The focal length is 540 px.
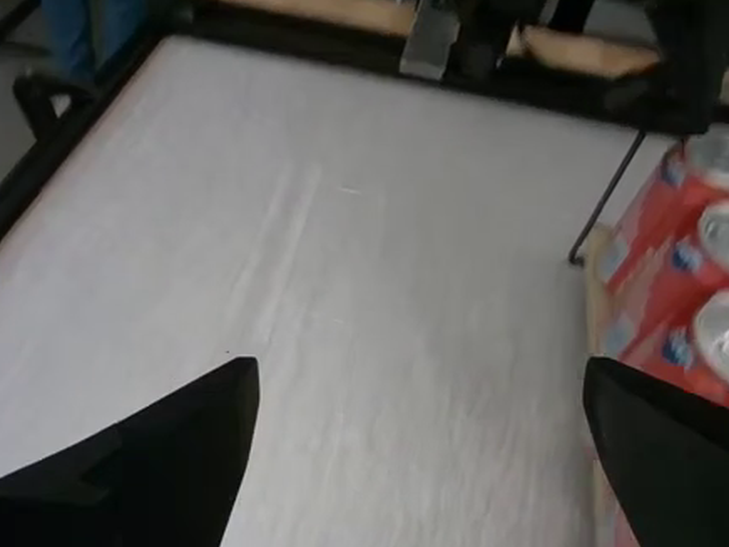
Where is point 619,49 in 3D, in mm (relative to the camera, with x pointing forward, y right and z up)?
(675, 319, 280)

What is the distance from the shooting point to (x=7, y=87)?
5.843 feet

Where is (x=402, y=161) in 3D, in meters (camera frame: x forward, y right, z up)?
(0.536, 0.037, 0.110)

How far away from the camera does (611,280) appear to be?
39.1 cm

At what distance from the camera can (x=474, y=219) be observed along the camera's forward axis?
499 mm

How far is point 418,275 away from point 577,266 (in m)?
0.145

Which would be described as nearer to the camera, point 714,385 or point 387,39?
point 714,385

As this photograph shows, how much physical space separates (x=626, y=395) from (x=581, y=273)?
41.0 centimetres

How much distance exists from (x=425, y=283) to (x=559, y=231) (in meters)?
0.146

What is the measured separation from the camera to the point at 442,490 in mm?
352

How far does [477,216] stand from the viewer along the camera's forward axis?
50.1 centimetres

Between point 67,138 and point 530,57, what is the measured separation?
1.664 ft

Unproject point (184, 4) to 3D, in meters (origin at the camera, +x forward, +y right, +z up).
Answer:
(0.640, -0.212, 0.317)

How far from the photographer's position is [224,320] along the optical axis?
0.413m

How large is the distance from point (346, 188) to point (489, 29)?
9.63 inches

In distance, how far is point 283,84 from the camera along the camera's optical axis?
0.589 metres

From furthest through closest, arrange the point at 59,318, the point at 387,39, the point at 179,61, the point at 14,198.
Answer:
the point at 387,39, the point at 179,61, the point at 14,198, the point at 59,318

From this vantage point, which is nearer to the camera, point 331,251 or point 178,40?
point 331,251

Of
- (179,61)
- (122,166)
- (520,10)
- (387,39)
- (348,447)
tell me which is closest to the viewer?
(348,447)

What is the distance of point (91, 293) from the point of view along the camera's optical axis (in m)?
0.415

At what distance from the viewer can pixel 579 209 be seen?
519 millimetres

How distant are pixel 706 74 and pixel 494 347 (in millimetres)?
228

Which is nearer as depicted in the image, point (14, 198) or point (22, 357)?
point (22, 357)
